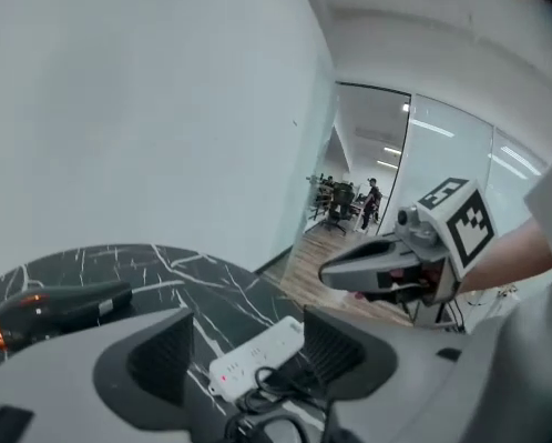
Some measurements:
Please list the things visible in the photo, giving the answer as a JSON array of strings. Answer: ["table with a veined top", "power strip", "cable", "dark object with orange accents", "gripper jaws", "hand-held device with square black-and-white markers", "arm", "wall", "doorway", "glass panels", "wooden floor", "office chair", "person", "ceiling lights"]
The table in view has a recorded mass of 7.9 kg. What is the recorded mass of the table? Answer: 7.9 kg
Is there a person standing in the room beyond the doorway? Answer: Yes, a person in dark clothing is standing in the room beyond the doorway.
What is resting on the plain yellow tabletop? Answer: The tabletop is not plain yellow but black with white veining, and a power strip, a cable and a dark tool-like object rest on it.
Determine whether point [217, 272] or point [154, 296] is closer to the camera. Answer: point [154, 296]
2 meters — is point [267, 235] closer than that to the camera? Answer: yep
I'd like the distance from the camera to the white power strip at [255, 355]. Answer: ~0.202 meters
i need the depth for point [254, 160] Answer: ~0.947 meters
